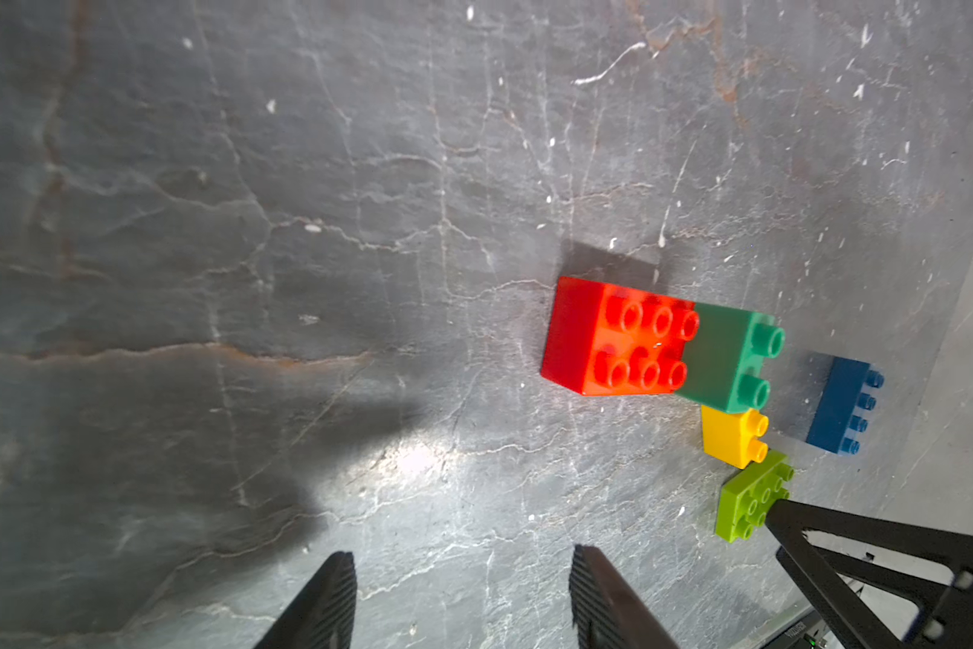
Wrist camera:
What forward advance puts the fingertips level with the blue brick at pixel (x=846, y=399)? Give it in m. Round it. 0.18 m
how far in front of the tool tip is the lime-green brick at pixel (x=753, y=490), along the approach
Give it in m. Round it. 0.12 m
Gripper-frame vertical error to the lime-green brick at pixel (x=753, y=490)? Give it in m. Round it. down 0.09 m
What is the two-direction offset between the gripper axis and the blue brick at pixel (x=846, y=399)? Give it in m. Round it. right 0.27 m, then down 0.07 m
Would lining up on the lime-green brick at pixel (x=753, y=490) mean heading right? yep
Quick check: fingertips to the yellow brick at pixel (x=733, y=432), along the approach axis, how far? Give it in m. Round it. 0.09 m
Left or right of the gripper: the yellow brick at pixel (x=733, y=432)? right
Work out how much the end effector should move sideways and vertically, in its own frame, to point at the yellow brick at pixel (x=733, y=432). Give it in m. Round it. right 0.13 m, then down 0.03 m
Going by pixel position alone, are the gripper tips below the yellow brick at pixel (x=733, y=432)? yep
